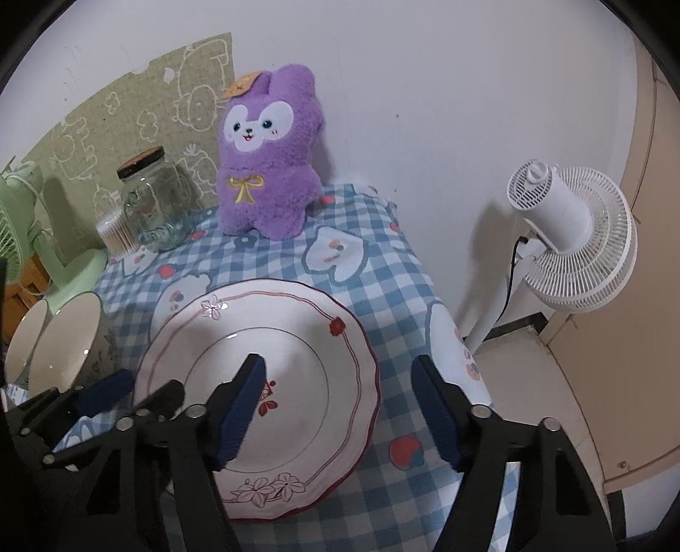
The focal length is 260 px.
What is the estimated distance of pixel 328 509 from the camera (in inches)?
4.61

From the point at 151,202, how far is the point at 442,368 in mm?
362

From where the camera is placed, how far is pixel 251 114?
0.759 ft

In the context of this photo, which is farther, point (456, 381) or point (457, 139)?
point (457, 139)

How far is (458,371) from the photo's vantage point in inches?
6.79

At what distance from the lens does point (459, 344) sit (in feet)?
0.619

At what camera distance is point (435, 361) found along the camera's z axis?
179 millimetres

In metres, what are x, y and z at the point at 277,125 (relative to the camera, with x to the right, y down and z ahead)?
(-0.065, -0.178, 0.234)

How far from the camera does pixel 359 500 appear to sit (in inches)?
4.73

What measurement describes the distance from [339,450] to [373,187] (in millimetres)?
368

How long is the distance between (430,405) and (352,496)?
90 mm

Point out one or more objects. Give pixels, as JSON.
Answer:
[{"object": "white fan", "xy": [565, 237]}]

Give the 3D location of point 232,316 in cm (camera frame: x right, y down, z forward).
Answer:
(-8.6, 2.0, 20.1)

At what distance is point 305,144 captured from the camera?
0.256m

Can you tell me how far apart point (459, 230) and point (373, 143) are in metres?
0.279

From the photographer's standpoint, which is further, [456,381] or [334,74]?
[334,74]

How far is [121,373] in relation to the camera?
13.4 centimetres

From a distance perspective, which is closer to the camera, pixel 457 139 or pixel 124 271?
pixel 124 271
